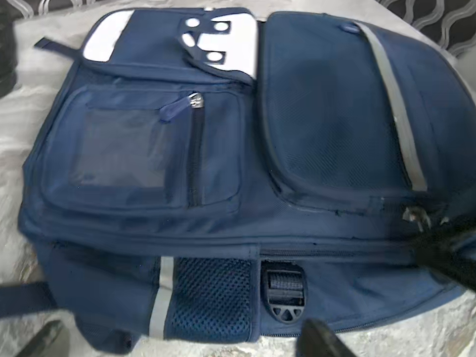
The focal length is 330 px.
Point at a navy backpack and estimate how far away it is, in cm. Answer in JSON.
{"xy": [245, 160], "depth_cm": 27.9}
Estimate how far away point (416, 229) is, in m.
0.243
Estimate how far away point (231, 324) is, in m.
0.231
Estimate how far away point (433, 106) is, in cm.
29.1
